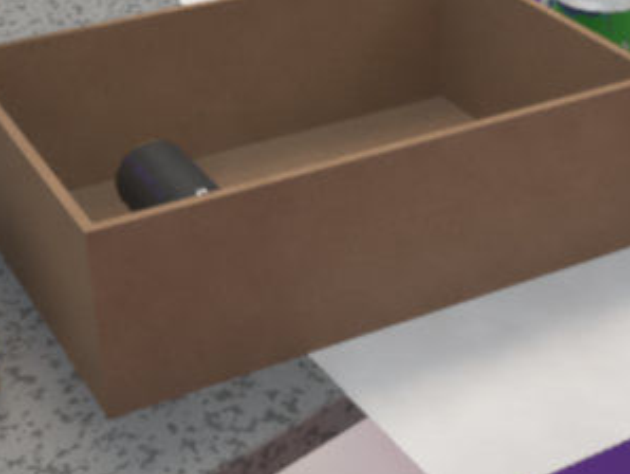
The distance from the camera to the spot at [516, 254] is 0.883 meters.
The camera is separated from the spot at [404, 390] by 0.805 meters.
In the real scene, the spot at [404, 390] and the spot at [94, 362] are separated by 0.173 meters, point to point.
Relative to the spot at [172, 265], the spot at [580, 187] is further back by 0.119 meters.
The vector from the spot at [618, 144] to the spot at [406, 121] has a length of 0.241 meters.
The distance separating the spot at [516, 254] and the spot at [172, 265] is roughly 0.234 meters.
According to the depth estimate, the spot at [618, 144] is 0.881 meters from the camera.
